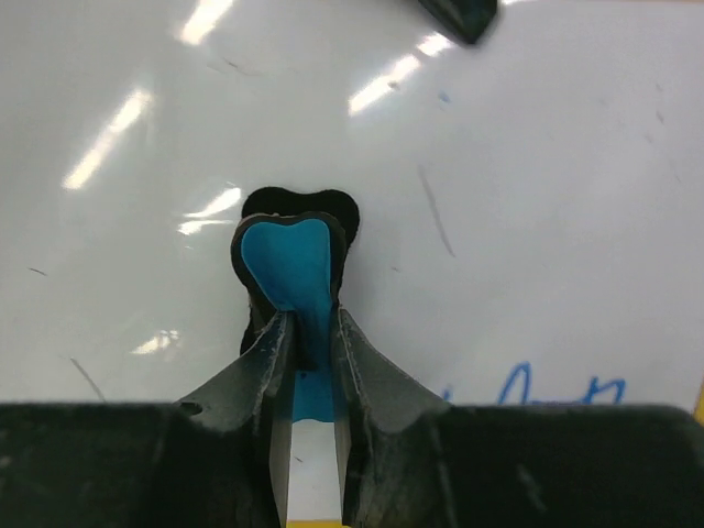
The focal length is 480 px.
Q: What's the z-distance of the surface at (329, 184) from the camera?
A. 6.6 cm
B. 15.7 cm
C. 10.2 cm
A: B
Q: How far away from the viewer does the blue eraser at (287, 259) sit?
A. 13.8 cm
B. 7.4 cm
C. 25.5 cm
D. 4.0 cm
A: A
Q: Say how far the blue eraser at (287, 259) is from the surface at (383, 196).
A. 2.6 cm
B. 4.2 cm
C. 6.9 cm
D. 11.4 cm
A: B
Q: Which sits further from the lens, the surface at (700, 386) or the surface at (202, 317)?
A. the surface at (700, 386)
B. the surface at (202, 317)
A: A
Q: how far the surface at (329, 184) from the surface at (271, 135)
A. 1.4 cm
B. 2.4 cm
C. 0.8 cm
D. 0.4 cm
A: B
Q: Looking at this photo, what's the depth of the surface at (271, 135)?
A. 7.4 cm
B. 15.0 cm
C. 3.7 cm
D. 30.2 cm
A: B
